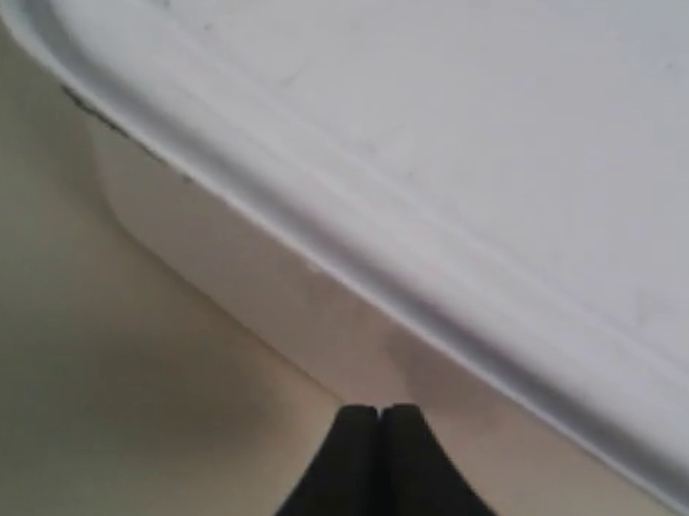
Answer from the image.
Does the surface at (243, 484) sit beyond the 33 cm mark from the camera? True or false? false
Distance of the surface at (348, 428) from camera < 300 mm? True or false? true
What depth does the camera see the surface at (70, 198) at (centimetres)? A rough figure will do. 17 cm
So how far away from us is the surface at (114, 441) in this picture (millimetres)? 146 mm
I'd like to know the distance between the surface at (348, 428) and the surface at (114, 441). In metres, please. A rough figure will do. 0.06 m
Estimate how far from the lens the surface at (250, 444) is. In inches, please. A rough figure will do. 6 in
